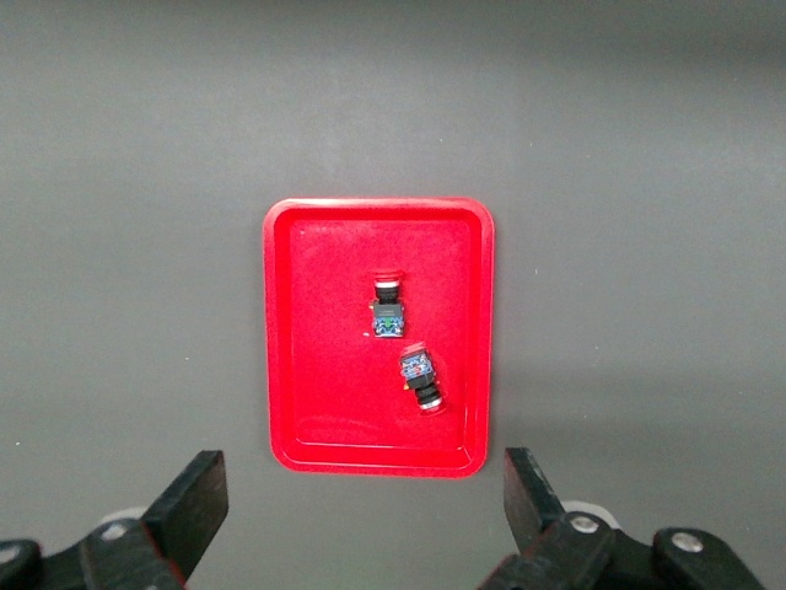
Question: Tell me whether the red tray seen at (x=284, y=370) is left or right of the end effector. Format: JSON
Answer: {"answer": "left"}

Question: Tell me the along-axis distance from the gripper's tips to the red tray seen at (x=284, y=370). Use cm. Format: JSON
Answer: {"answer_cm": 42.2}

